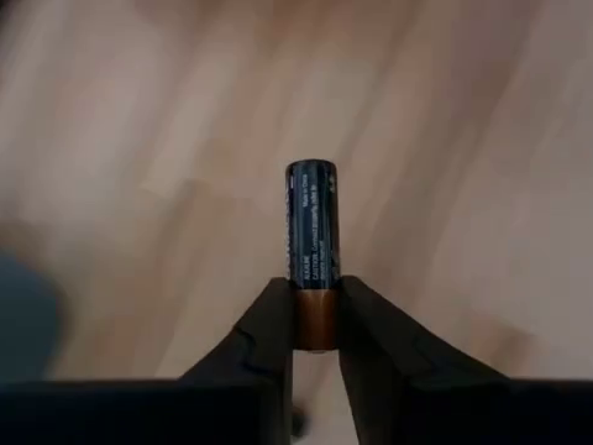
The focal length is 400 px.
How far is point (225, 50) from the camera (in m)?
0.20
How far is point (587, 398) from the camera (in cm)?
3.5
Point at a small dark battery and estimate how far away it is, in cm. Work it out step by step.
Location: (313, 208)
Opposite edges: (309, 159), (317, 350)
Size in the image = sqrt((317 - 309)^2 + (350 - 159)^2) = 191 px
Physical size ≈ 4.6 cm
Distance = focal length * physical size / size in the image = 400 * 4.6 / 191 = 9.6 cm
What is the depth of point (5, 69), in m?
0.23
